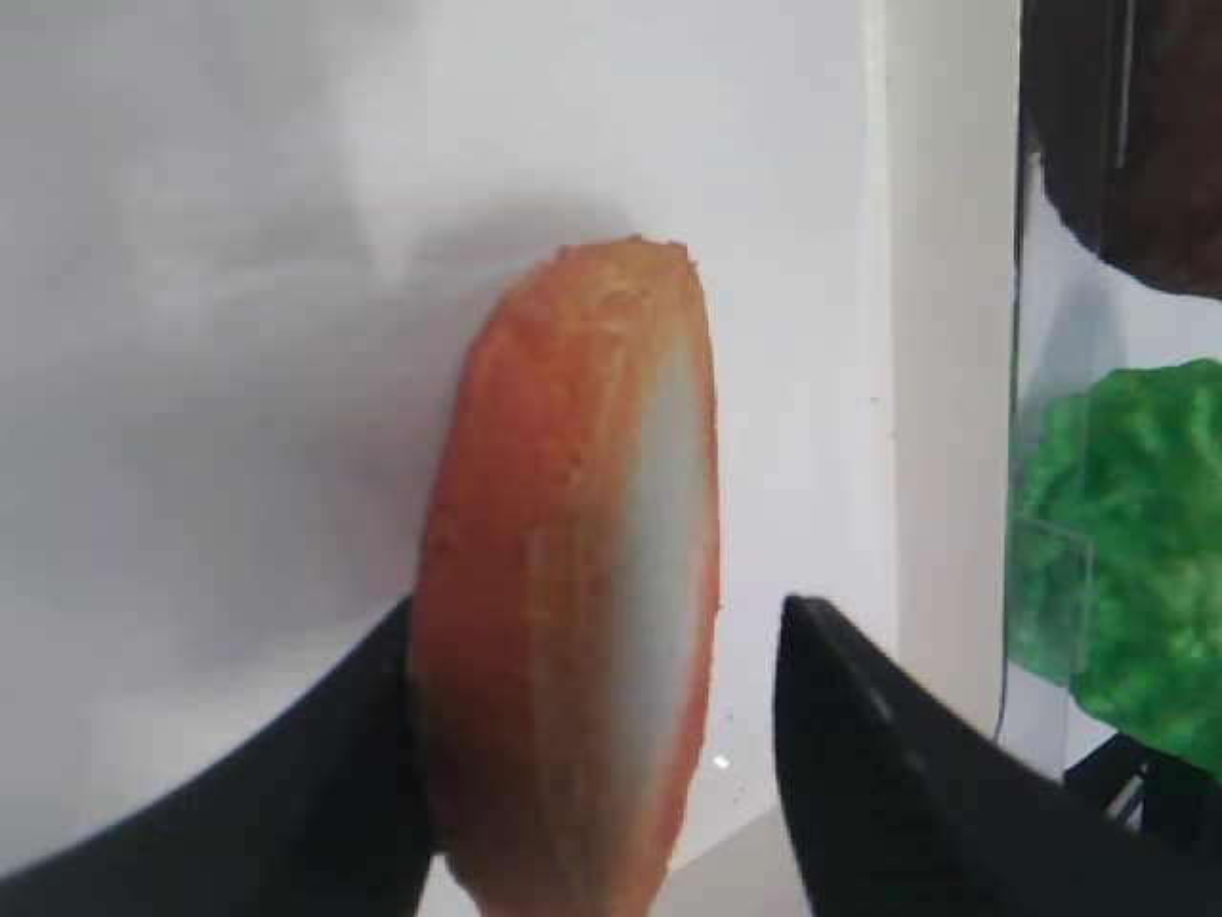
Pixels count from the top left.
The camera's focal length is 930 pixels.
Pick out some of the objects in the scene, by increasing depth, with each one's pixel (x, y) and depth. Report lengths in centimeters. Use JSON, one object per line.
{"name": "dark brown round object", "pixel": [1123, 107], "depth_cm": 17.4}
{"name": "green lettuce", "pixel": [1116, 579], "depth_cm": 23.9}
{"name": "clear plastic container", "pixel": [1114, 598], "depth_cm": 24.2}

